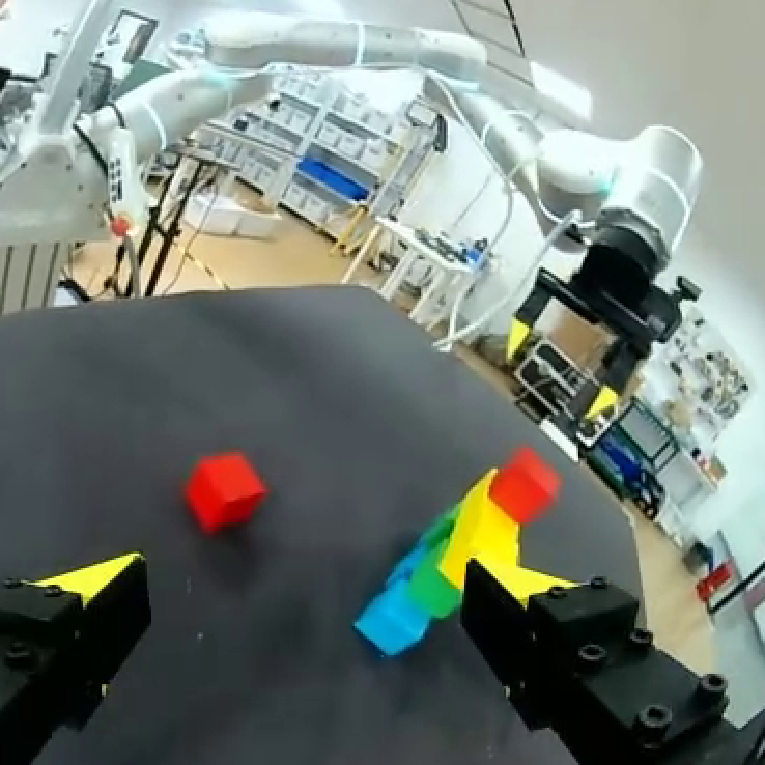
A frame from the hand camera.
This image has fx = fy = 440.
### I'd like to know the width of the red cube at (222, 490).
Around 43 mm across.

